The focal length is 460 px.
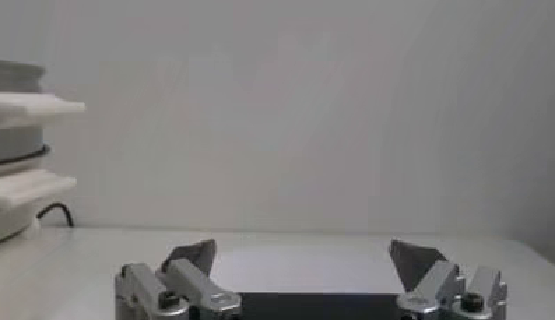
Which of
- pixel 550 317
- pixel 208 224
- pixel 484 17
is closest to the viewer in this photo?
pixel 550 317

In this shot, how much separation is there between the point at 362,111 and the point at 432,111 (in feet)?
0.319

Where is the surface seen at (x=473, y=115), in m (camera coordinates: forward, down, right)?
(0.632, -0.063, 0.273)

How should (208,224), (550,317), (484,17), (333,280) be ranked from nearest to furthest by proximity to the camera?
(550,317)
(333,280)
(484,17)
(208,224)

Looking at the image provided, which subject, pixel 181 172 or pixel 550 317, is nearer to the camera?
pixel 550 317

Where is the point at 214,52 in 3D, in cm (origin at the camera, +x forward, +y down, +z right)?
(64.0, -15.2, -8.8)

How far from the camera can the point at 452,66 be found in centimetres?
62.1

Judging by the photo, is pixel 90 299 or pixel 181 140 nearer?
pixel 90 299

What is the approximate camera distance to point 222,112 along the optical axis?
0.654m

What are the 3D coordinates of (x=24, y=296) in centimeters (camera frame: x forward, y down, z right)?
(37.7, 11.1, -20.6)

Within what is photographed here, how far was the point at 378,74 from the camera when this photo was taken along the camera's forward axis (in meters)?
0.630

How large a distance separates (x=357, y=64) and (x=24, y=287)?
469mm

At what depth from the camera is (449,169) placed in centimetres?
64.7

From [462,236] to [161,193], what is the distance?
44.2 cm

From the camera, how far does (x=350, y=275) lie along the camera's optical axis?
0.514m

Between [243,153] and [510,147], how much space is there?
0.377m

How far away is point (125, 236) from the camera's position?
0.652m

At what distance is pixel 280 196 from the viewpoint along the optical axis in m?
0.670

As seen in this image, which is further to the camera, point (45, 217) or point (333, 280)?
point (45, 217)

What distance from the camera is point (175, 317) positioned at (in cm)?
14.1

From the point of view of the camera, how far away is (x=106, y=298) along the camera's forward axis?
46.1 centimetres

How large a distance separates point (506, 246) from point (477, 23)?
305 millimetres

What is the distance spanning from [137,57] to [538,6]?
0.557 metres
